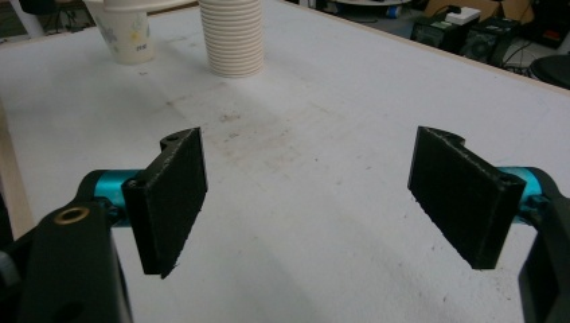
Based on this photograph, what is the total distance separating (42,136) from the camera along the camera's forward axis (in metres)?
0.28

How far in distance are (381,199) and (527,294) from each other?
15.1 cm

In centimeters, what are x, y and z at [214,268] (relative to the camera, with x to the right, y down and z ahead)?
(-4.3, 6.5, 17.9)

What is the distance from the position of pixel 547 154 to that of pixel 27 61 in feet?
2.03

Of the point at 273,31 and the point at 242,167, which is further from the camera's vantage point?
the point at 273,31

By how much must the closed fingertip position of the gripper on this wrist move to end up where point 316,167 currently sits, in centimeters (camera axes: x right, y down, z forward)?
(1.8, -0.4, 13.2)

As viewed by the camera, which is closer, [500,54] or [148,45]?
[148,45]

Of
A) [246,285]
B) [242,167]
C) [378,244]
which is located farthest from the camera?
[242,167]

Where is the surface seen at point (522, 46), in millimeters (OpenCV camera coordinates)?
(1668, -809, 2027)

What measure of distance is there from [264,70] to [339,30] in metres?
0.20

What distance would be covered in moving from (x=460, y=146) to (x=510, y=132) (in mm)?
251

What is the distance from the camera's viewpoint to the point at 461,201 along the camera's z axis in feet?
0.28

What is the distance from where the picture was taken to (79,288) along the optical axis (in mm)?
49

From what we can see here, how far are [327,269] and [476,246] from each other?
4.35 inches

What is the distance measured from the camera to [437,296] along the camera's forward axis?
0.17 meters

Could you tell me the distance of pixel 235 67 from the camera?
0.36 metres

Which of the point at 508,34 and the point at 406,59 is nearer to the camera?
the point at 406,59

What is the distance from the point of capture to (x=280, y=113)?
0.30m

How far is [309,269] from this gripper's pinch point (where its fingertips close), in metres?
0.09

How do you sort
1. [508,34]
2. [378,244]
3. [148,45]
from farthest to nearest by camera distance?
1. [508,34]
2. [148,45]
3. [378,244]

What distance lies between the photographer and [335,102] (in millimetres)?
321

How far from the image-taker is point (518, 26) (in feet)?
4.95

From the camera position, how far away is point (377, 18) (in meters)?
2.72

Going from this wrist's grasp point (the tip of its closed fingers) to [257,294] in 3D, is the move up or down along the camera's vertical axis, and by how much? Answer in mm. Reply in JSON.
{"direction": "down", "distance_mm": 67}

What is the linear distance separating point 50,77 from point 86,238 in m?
0.42

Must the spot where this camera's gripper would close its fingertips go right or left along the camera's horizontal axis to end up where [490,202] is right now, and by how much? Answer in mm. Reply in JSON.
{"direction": "right", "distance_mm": 43}

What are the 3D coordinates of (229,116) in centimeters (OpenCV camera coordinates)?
(-5.6, -4.7, 30.1)
